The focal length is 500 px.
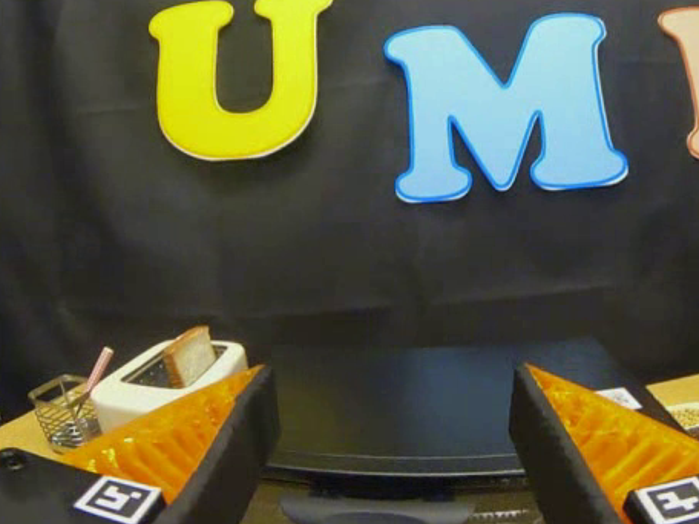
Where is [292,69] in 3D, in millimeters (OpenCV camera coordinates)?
(-100, -351, 753)

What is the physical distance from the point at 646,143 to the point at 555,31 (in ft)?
0.863

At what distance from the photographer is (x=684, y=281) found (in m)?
0.705

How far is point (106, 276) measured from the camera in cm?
81.7

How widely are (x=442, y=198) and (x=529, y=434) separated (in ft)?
2.128

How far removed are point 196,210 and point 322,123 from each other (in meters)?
0.260

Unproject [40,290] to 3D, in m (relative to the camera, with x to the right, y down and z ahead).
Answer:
(-0.591, 0.088, 0.836)

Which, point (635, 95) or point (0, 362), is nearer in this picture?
point (635, 95)

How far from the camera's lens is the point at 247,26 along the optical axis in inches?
29.74

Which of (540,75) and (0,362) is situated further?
(0,362)

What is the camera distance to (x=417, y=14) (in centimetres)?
72.1

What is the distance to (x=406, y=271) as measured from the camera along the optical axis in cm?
76.0

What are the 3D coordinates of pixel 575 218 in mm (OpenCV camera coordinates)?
(347, -69, 718)

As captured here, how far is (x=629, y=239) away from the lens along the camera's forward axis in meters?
0.710

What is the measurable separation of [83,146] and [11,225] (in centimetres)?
25.1

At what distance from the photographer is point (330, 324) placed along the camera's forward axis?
78.2 cm

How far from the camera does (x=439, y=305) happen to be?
759 millimetres

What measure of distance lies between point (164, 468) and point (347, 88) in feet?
2.447

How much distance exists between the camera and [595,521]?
0.071 metres

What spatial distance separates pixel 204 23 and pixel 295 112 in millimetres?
265
